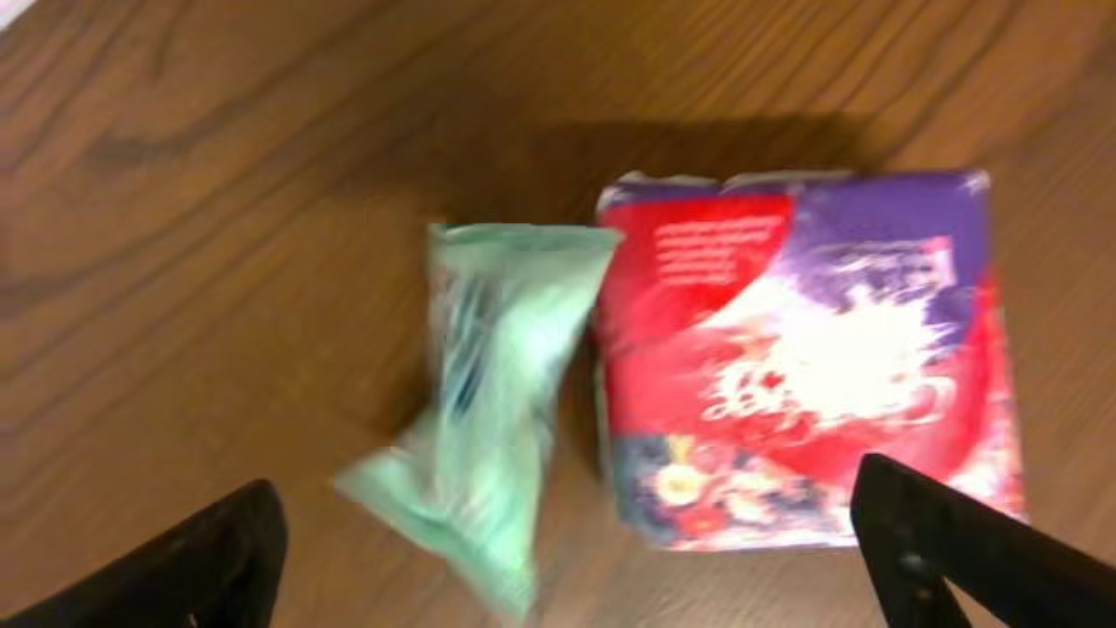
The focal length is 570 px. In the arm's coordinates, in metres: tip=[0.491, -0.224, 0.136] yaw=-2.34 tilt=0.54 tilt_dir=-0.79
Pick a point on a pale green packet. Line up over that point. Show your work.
Pale green packet: at (490, 393)
Going straight down, the gripper lands at: (550, 432)
Error right in the image ≈ -0.019 m
Error up in the image ≈ 0.018 m
Image right, in the arm's axes = (cos(yaw), sin(yaw)) = (cos(-2.34), sin(-2.34)) = (-0.696, -0.718)
Image up, in the arm's axes = (-sin(yaw), cos(yaw)) = (0.718, -0.696)
Move = error right × image right + error up × image up = -0.019 × (-0.696, -0.718) + 0.018 × (0.718, -0.696) = (0.026, 0.001) m
Target = tip + move = (0.491, -0.224) + (0.026, 0.001) = (0.517, -0.223) m
Length of the move = √(0.026² + 0.001²) = 0.026 m
Lined up before moving (within 0.02 m)? 0.026 ≥ 0.02, so no
